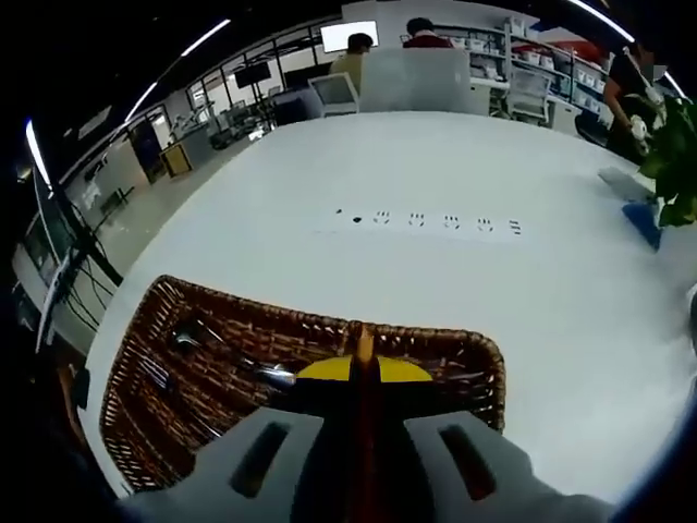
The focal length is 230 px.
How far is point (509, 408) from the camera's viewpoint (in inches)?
4.71

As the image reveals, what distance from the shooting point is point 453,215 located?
26.9cm

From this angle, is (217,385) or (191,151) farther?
(191,151)

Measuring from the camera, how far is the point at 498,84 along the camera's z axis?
5.914 ft

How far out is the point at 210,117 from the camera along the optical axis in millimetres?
3310

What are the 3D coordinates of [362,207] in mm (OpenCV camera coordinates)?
(2, -63, 302)

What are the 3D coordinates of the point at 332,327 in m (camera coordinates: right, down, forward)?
(-0.018, 0.047, 0.142)

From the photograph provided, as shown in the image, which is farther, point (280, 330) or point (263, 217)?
point (263, 217)

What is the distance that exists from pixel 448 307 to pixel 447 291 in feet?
0.058

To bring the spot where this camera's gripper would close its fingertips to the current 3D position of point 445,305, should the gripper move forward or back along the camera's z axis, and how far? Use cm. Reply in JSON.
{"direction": "forward", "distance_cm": 6.1}

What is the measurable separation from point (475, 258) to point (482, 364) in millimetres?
128

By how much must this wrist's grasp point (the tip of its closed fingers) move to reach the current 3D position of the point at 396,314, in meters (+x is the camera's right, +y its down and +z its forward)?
(0.020, -0.005, 0.062)

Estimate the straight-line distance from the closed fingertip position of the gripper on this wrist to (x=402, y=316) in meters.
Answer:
0.065

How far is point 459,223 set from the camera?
25.6 centimetres

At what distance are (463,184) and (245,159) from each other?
0.571 meters

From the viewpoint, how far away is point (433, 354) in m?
0.145

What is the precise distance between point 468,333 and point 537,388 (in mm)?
105

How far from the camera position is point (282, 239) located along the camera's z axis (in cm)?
28.3

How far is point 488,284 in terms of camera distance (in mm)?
196

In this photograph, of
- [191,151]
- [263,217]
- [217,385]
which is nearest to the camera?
[217,385]

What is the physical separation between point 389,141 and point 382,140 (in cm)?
1.8

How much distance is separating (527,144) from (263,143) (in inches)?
30.86

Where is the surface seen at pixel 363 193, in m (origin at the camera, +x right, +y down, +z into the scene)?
(0.004, -0.089, 0.327)

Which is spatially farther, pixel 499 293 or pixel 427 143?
pixel 427 143

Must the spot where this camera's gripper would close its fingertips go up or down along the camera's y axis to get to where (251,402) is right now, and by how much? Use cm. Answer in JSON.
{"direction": "down", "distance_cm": 6.5}

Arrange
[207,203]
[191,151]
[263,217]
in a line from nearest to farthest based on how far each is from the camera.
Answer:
[263,217]
[207,203]
[191,151]

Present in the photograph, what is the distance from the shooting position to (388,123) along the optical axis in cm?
57.1
